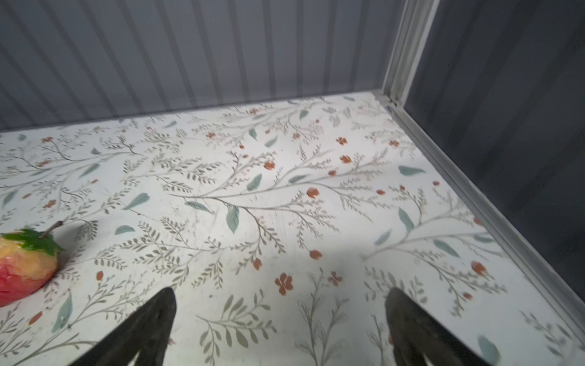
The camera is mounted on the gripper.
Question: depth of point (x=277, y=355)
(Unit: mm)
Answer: It's roughly 160 millimeters from the lens.

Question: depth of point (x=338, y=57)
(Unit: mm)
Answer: It's roughly 418 millimeters from the lens.

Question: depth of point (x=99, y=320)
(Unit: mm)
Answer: It's roughly 175 millimeters from the lens.

